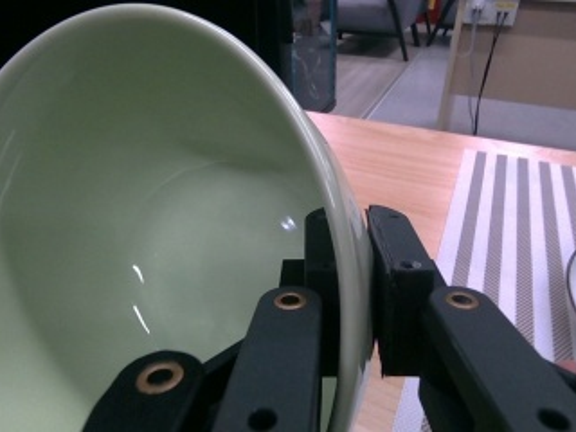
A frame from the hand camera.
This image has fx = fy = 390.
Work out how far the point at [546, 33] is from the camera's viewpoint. ~1243 millimetres
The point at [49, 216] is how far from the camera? ~120 millimetres
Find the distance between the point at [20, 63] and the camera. ~99 millimetres
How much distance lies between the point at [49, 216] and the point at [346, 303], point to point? ~96 millimetres
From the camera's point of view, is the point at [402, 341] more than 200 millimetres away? nope
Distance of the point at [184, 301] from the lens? ~141 millimetres
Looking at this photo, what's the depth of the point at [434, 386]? ~67 millimetres
